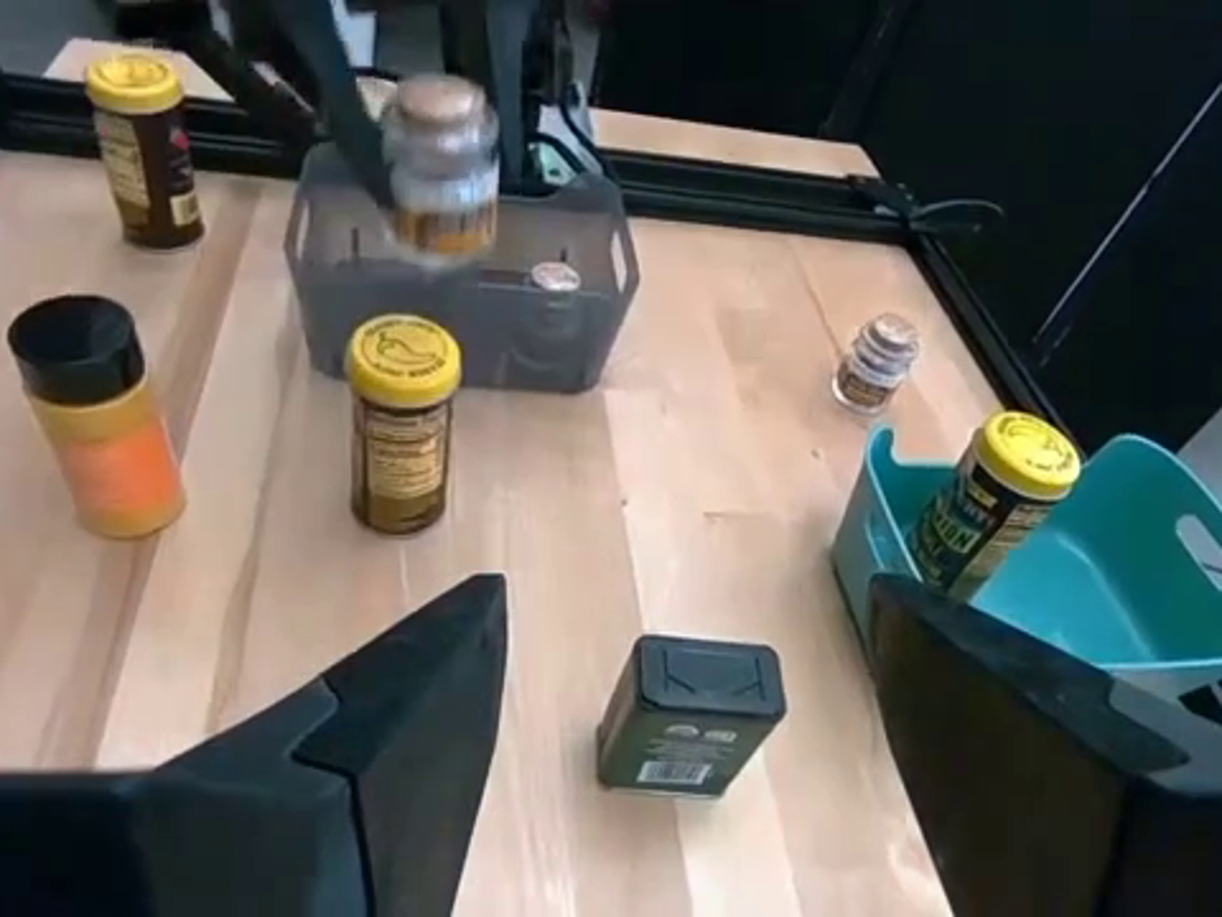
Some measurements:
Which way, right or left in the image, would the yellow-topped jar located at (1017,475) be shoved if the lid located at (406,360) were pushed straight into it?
right
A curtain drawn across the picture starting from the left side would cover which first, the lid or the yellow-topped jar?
the lid
